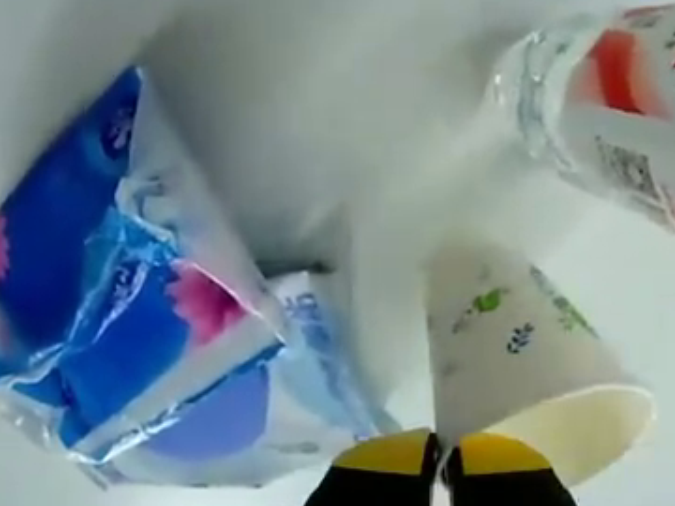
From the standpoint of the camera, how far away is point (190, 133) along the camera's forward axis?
0.140 metres

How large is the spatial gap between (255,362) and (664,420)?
0.354m

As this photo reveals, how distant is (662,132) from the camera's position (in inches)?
1.92

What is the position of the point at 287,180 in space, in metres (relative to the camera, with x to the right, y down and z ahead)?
(-0.019, -0.027, 0.149)

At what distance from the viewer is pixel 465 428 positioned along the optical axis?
0.281 ft

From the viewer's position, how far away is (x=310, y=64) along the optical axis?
13.1cm

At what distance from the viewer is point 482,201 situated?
154 millimetres

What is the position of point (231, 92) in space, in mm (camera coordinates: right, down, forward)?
(-41, -57, 134)

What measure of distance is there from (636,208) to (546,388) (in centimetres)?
4.8

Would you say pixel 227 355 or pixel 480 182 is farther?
pixel 480 182

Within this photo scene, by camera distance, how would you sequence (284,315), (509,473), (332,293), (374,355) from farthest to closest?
(374,355)
(332,293)
(284,315)
(509,473)

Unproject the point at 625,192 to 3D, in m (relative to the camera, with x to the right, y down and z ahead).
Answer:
(0.062, -0.013, 0.070)

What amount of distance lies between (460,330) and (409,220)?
5.6 cm

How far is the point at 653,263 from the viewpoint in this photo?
0.172m

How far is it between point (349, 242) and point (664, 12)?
5.27 inches

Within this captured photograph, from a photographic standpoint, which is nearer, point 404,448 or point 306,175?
point 404,448

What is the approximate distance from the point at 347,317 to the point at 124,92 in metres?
0.127

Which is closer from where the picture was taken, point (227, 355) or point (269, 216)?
point (227, 355)

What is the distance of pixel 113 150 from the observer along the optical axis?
116 mm

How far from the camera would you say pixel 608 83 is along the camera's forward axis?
62 mm

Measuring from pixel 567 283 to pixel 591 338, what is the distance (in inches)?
3.48

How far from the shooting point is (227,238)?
11.3cm

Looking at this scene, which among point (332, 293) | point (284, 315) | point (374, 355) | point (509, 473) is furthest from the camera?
point (374, 355)
